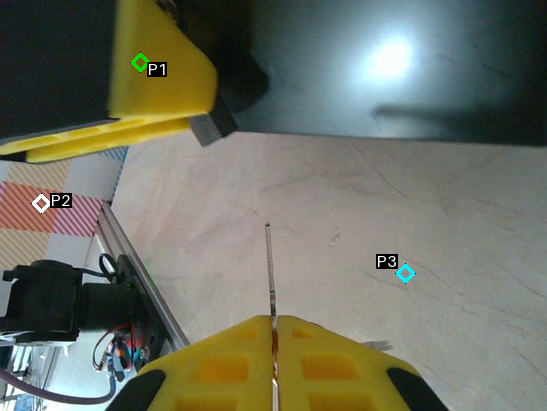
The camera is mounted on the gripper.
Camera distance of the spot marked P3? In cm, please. 18 centimeters
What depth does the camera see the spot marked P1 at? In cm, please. 8 centimeters
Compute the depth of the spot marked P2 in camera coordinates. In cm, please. 62 centimeters
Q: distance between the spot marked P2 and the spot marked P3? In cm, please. 67 centimeters
